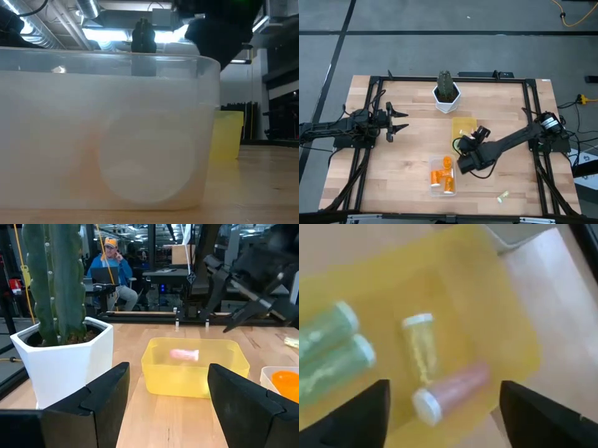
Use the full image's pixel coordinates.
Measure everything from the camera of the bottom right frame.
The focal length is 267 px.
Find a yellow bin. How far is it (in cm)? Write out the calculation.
Location: (503, 314)
Edges: (347, 265), (451, 446)
Size in the image = √((451 − 347)² + (446 − 265)²) = 209 px
True size ≈ 17.0 cm
Depth = focal length × true size / size in the image = 267 × 17.0 / 209 = 21.7 cm
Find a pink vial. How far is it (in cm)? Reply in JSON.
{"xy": [451, 391], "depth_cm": 22.8}
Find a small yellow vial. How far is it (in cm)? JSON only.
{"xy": [422, 347], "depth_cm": 24.7}
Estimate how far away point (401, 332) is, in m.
0.24
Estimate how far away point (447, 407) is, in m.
0.22
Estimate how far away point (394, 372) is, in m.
0.23
